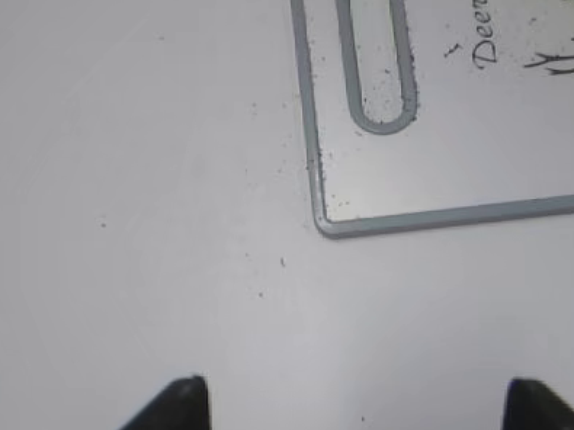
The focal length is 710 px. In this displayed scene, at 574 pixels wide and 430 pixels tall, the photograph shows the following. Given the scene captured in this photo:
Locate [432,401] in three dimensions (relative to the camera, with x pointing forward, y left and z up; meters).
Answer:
(0.369, -0.077, -0.099)

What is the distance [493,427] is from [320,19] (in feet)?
0.840

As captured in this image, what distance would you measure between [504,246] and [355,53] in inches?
5.72

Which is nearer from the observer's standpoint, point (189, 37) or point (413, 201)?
point (413, 201)

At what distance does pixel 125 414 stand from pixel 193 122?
17.2cm

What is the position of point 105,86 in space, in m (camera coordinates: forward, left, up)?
(0.451, 0.110, 0.078)

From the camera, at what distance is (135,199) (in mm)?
428

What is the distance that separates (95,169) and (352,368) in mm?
193

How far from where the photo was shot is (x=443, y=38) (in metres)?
0.421

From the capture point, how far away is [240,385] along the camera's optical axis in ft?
1.272

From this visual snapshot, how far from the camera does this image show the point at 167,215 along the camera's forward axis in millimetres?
422

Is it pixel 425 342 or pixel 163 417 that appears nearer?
pixel 163 417

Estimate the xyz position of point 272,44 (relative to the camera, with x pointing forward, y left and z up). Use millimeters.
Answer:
(441, 8, 104)

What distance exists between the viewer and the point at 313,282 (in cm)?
39.8

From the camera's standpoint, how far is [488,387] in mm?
367

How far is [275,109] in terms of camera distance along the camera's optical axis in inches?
16.90

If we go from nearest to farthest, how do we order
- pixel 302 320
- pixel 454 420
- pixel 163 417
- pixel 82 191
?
pixel 163 417
pixel 454 420
pixel 302 320
pixel 82 191

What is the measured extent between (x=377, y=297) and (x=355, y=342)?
0.090ft

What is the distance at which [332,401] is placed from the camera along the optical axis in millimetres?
378

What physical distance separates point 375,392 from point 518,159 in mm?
152

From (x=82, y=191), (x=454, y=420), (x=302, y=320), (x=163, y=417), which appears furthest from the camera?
(x=82, y=191)

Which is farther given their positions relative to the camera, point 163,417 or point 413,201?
point 413,201

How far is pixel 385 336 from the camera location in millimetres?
383
